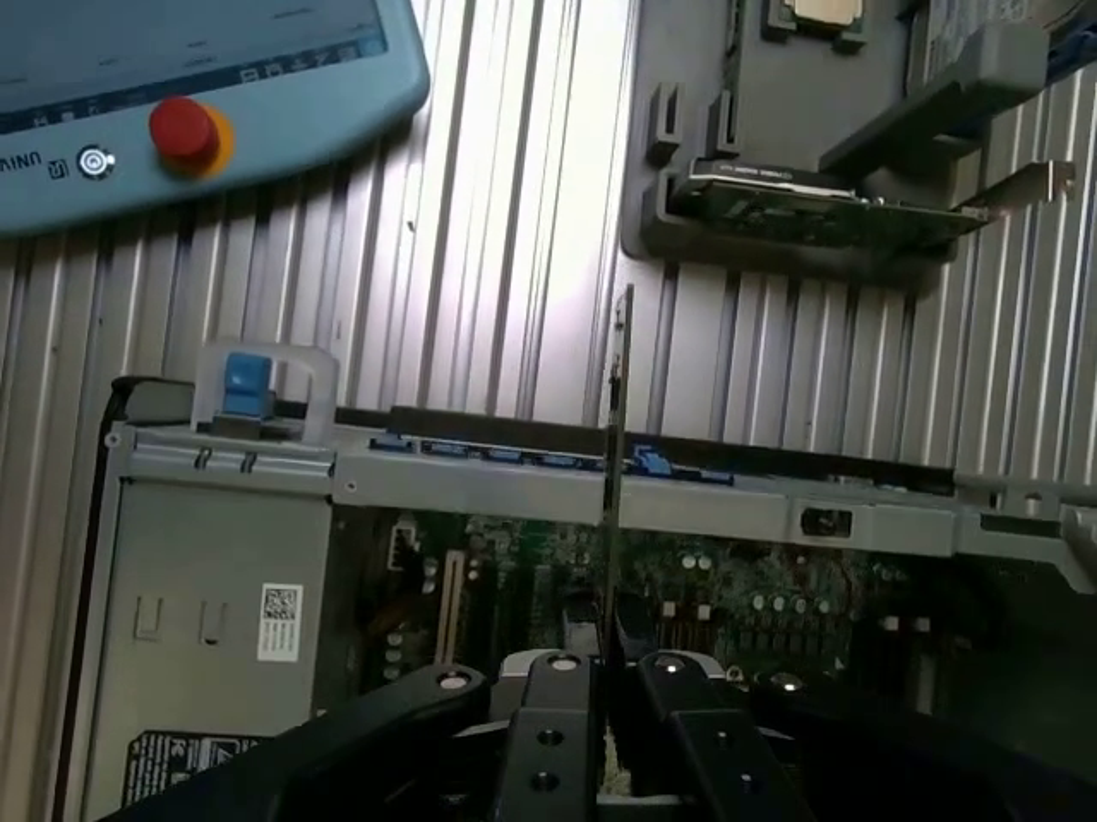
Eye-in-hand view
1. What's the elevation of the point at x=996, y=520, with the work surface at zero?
about 5.9 inches
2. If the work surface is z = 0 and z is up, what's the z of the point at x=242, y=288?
about 0.0 inches
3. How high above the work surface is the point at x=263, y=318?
about 0.0 inches
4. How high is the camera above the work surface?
about 15.4 inches
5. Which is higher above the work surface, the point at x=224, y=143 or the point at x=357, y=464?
the point at x=357, y=464
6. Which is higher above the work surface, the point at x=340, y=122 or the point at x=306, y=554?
the point at x=306, y=554
